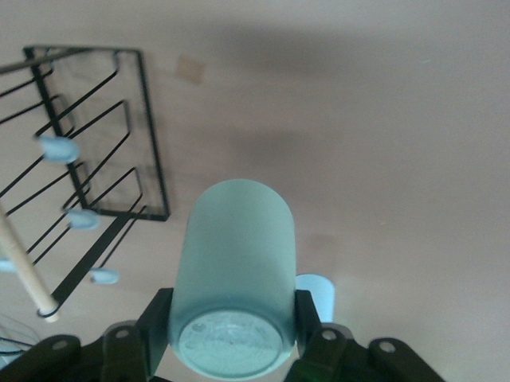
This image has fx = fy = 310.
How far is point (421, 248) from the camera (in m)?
0.421
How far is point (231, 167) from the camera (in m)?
0.392
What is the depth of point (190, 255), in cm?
15.3
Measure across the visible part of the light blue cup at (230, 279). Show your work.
Physical span ≈ 5.6 cm
Opposite edges: (177, 279), (295, 279)
Span in pixels = 295 - 177 = 118 px
